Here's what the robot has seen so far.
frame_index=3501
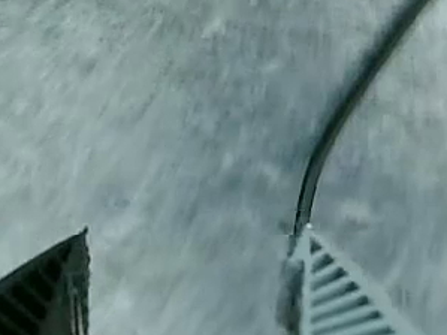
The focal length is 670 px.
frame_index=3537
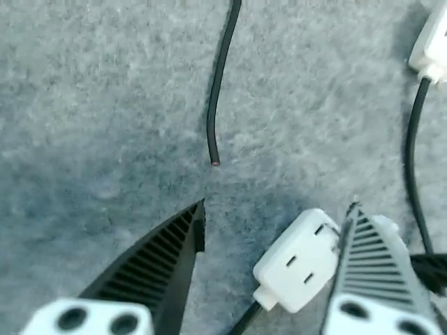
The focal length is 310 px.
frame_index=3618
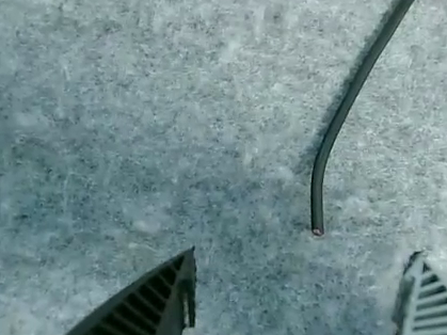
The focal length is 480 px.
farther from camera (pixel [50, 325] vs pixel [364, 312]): Pixel [50, 325]
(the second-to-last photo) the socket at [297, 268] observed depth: 17.1 cm
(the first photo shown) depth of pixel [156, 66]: 25.2 cm
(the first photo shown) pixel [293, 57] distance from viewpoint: 25.0 cm
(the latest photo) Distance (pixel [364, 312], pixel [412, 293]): 8.4 cm
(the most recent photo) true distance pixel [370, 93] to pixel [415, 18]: 4.9 cm
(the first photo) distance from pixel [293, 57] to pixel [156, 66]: 5.0 cm
